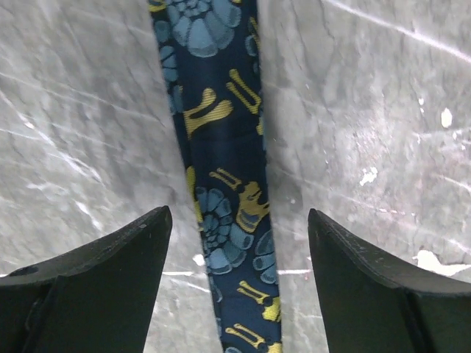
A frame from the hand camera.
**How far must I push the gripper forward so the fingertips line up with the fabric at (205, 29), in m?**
Close to 0.039 metres.

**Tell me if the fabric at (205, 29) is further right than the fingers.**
nope

